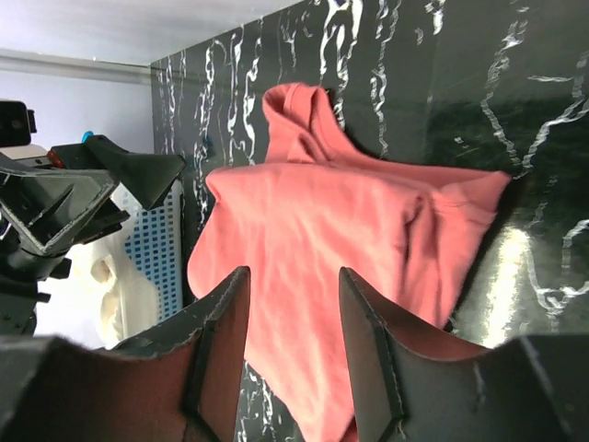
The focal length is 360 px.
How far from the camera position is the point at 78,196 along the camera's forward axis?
0.890ft

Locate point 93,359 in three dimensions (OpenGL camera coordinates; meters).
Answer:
(-0.024, -0.016, -0.041)

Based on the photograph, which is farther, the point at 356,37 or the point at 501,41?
the point at 356,37

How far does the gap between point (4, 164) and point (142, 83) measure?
1.578ft

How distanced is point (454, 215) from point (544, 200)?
3.9 centimetres

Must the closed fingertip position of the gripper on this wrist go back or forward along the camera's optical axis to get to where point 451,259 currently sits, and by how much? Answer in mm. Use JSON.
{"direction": "forward", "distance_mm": 41}

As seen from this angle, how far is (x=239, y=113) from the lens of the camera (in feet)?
1.285

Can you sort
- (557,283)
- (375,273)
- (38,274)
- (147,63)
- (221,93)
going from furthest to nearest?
(147,63) → (221,93) → (38,274) → (375,273) → (557,283)

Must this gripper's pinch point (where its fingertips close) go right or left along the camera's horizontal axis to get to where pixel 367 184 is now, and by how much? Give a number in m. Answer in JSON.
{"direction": "right", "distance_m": 0.043}

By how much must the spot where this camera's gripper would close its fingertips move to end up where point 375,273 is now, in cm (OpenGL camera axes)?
(4.6, -0.8, -5.9)

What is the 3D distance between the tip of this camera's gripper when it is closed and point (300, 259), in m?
0.108

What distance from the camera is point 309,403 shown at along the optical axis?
0.242 m

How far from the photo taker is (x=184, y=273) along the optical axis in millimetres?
603

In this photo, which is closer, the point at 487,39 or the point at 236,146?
the point at 487,39

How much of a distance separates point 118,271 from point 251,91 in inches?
12.51

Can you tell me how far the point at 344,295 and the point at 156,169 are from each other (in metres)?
0.284

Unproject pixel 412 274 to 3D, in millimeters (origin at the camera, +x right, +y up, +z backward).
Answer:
(63, -28, -199)

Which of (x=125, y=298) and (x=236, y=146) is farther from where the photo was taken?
(x=125, y=298)

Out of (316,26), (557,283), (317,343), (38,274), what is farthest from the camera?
(38,274)

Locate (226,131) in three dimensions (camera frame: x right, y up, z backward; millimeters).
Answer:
(-84, 110, -422)

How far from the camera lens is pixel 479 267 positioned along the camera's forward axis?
19.4 cm

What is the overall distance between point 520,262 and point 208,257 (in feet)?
0.870

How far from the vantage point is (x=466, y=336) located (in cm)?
20.4

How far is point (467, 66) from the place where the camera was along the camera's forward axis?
0.187 meters

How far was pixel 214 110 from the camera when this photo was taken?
441mm

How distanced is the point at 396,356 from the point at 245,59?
368mm

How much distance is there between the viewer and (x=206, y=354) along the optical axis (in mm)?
78
